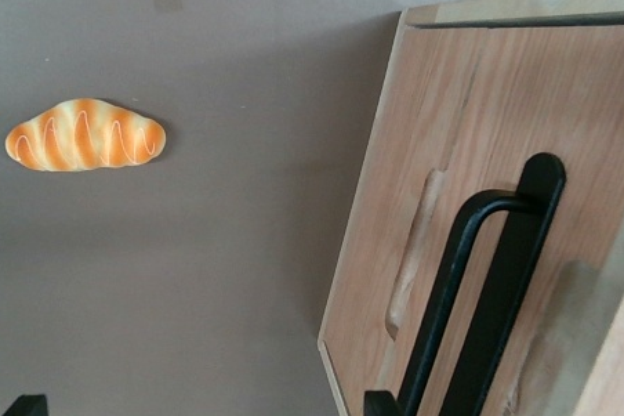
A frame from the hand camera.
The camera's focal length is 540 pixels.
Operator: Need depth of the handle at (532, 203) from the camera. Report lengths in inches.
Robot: Somewhere near 9.5 inches.
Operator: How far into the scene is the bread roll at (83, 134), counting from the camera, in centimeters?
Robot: The bread roll at (83, 134) sits about 45.1 centimeters away.
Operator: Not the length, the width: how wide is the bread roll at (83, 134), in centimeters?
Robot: Around 6.0 centimeters, I'd say.
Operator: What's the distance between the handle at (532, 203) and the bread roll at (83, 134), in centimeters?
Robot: It comes to 34.3 centimeters.
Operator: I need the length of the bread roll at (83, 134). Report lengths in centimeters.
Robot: Looks like 13.3 centimeters.
